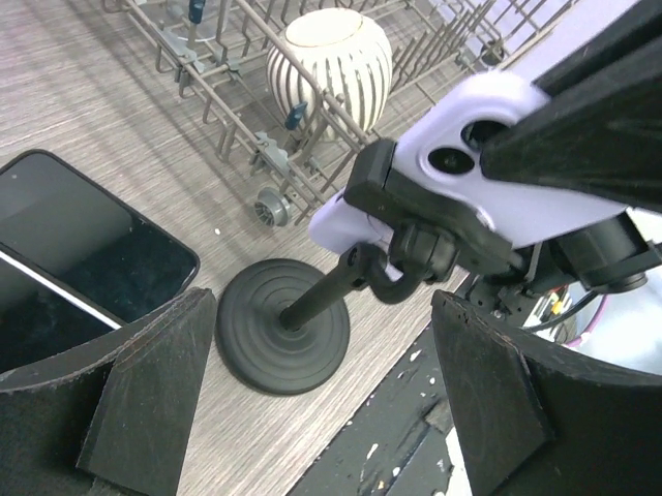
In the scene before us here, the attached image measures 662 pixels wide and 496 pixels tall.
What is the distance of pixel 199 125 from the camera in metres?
0.370

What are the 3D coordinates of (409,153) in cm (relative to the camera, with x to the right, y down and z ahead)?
(2.8, -3.5, 14.6)

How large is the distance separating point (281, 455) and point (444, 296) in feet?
0.734

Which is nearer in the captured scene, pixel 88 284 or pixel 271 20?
pixel 88 284

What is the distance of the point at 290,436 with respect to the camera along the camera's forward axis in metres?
0.305

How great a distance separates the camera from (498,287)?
450 mm

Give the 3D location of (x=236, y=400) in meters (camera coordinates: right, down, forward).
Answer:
(-0.070, 0.111, 0.298)

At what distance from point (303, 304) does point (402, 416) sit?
0.496 ft

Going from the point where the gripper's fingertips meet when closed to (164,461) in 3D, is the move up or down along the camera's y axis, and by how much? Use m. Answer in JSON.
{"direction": "down", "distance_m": 0.036}

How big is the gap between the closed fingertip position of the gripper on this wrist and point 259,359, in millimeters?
175

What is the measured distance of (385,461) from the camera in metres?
0.329

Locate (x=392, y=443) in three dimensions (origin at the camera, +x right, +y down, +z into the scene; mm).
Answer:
(50, 162, 337)

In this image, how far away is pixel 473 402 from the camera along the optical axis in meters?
0.109

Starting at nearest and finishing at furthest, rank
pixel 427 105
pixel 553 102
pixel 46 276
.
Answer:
pixel 553 102, pixel 46 276, pixel 427 105

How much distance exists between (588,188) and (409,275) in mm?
68

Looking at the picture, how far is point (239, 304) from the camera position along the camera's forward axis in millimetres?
312

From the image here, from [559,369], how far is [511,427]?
0.020 metres

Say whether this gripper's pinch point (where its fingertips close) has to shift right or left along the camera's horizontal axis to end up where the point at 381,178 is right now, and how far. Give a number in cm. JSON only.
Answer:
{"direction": "right", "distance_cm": 2.1}

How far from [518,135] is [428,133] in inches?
1.17

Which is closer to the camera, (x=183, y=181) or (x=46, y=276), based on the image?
(x=46, y=276)

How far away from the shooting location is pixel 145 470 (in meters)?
0.092

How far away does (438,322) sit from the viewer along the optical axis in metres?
0.142

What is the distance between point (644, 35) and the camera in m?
0.104

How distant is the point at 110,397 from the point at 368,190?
107 millimetres

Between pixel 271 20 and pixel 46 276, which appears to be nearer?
pixel 46 276

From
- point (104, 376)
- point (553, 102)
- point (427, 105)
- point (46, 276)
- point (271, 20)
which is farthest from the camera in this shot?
point (427, 105)

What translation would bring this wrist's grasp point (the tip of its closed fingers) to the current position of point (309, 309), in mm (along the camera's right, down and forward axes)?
(-12, 22, 128)
